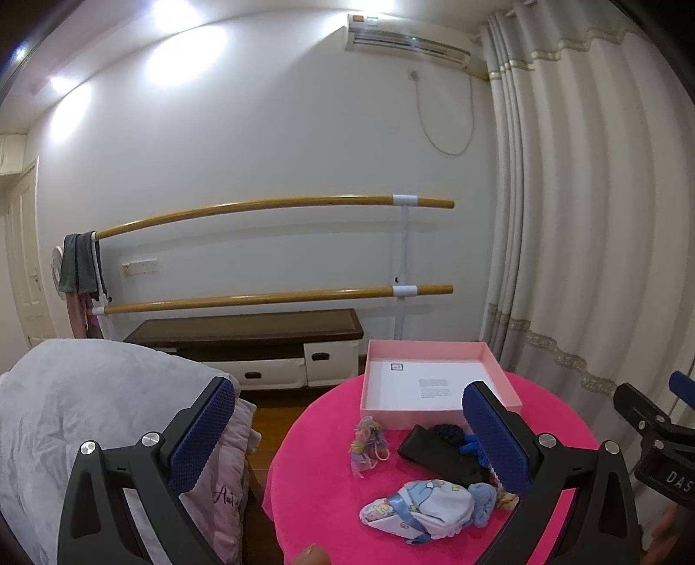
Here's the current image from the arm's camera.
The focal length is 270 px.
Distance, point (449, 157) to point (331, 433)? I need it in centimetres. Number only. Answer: 170.3
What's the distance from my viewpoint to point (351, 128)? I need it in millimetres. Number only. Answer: 1359
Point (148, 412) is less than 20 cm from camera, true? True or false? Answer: false
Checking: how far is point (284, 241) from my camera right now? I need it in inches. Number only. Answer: 61.4
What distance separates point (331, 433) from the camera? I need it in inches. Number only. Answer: 18.5
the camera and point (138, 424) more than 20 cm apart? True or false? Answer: true
